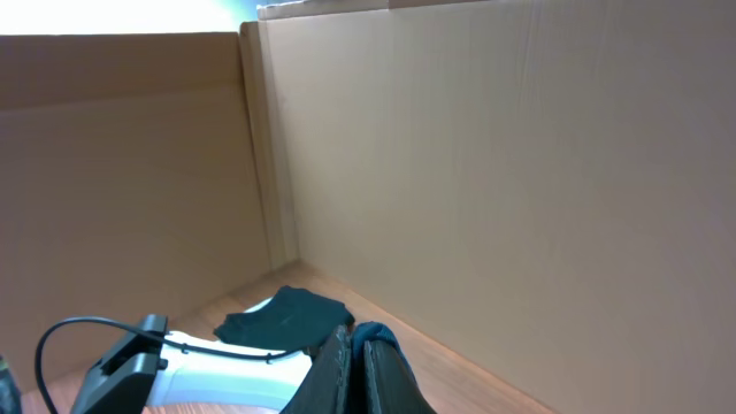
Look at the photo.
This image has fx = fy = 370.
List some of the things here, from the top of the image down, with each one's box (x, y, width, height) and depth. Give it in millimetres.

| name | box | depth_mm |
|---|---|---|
| cardboard panel | [264, 0, 472, 414] | 599 |
| cardboard panel | [240, 22, 58, 247] | 1164 |
| cardboard panel | [0, 33, 270, 358] | 902 |
| cardboard panel | [0, 33, 240, 77] | 713 |

